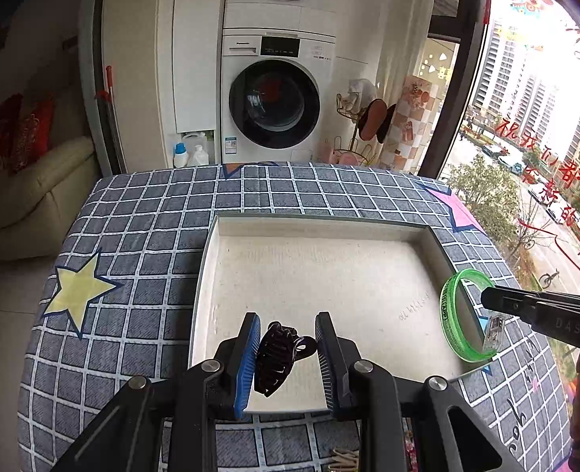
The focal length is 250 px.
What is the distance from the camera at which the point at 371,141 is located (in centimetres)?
121.8

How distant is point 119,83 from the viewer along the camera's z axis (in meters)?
0.684

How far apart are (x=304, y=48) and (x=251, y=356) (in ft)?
4.557

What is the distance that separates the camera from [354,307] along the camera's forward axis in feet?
0.794

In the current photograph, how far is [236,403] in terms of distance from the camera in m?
0.062

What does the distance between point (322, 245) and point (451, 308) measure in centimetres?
18.1

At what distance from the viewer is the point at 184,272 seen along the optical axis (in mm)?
256

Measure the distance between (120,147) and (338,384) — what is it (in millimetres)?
1188

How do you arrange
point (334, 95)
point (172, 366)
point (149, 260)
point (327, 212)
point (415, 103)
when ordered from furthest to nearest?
point (334, 95) > point (415, 103) > point (327, 212) > point (149, 260) > point (172, 366)

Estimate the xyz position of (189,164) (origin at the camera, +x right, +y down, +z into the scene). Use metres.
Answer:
(-0.547, -0.398, 1.227)

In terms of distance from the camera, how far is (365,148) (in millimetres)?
1254

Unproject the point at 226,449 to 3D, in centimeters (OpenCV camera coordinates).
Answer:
(-5.0, 16.5, 13.3)

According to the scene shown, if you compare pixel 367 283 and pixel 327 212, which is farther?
pixel 327 212

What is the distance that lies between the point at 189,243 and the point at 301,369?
198 millimetres

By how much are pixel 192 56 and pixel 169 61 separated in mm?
122

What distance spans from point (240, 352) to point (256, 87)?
1305mm

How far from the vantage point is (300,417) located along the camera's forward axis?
161 mm

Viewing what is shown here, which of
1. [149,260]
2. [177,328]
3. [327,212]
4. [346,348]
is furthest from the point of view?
[327,212]

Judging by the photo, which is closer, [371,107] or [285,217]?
[285,217]

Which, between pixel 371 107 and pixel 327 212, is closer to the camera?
pixel 327 212

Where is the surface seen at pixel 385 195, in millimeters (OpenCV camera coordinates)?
(175, -76, 423)

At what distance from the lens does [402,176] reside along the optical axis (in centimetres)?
48.9

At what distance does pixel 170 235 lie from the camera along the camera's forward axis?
0.294 metres
